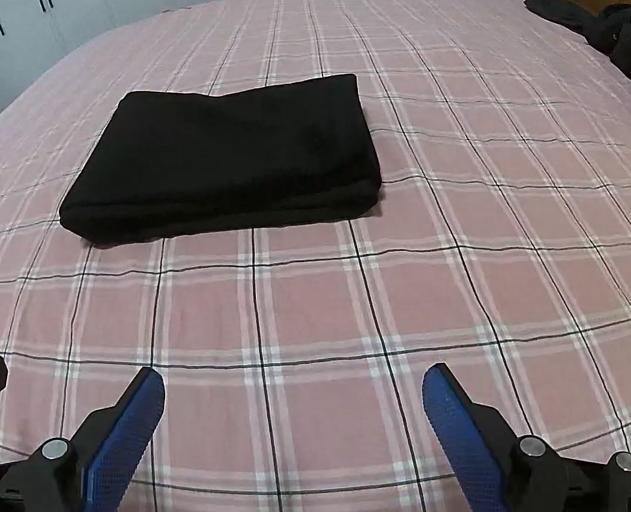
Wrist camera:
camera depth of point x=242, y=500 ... 22 cm
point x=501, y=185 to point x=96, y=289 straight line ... 47 cm
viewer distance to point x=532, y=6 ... 95 cm
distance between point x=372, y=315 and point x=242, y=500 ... 18 cm
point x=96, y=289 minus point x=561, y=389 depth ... 9 cm
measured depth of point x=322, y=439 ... 24 cm
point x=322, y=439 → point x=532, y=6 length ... 149 cm
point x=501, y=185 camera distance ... 40 cm
